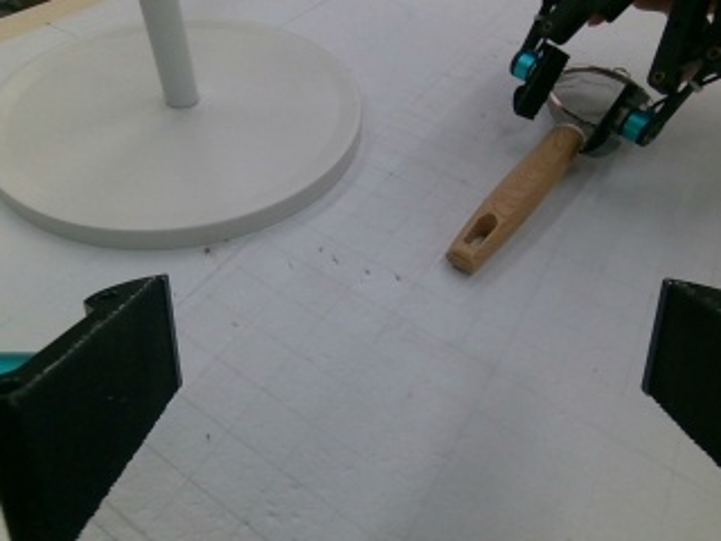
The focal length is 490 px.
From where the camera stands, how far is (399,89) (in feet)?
1.091

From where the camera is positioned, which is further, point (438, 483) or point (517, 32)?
point (517, 32)

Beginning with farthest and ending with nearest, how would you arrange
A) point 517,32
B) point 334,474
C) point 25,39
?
point 517,32 → point 25,39 → point 334,474

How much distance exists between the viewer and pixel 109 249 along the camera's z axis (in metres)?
0.227

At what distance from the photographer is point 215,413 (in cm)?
18.1

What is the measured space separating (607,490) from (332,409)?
10.3 centimetres

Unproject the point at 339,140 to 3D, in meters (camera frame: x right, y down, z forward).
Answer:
(-0.012, -0.072, 0.274)

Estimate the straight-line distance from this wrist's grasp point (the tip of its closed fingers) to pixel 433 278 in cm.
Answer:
11.8

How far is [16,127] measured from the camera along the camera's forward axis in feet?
0.868

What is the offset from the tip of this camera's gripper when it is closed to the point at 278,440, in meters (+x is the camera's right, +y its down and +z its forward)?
(-0.040, 0.054, 0.063)

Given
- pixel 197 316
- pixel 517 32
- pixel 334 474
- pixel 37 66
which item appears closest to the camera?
pixel 334 474

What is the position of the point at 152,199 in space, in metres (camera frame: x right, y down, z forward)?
(-0.100, -0.034, 0.236)

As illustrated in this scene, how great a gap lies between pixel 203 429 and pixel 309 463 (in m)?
0.041

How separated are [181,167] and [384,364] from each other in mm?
146

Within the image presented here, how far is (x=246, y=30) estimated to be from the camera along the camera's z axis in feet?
1.132

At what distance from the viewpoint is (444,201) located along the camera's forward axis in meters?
0.264

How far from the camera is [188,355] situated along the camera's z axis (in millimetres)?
195

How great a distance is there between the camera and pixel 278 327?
20.6 cm

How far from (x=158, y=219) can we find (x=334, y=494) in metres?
0.145

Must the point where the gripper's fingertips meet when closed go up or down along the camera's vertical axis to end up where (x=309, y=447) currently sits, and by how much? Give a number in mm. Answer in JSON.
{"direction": "down", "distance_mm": 56}

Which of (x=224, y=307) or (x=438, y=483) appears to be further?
(x=224, y=307)

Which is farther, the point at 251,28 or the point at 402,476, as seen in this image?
the point at 251,28

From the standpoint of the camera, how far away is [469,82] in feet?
1.131

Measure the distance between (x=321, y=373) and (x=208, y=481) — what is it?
5.6 centimetres

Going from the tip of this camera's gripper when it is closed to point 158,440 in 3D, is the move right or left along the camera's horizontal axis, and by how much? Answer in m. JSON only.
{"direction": "left", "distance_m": 0.082}

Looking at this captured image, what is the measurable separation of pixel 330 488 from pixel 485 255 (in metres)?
0.123

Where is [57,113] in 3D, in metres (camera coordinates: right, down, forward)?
(-0.171, -0.088, 0.274)
